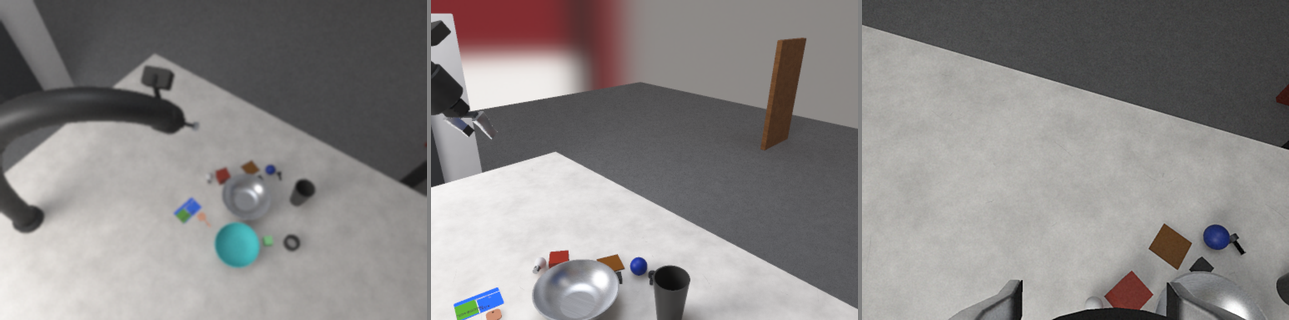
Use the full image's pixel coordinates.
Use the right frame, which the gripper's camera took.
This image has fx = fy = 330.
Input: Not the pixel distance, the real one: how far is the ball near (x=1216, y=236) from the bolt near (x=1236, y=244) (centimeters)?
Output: 5.3 cm.
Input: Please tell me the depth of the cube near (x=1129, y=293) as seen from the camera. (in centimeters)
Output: 44.4 cm.
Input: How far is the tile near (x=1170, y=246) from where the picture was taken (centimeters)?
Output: 52.9 cm.
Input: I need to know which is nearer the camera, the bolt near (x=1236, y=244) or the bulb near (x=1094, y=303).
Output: The bulb.
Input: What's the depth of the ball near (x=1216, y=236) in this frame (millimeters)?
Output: 514 mm.
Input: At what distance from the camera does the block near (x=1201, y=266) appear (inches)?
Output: 20.0 in.
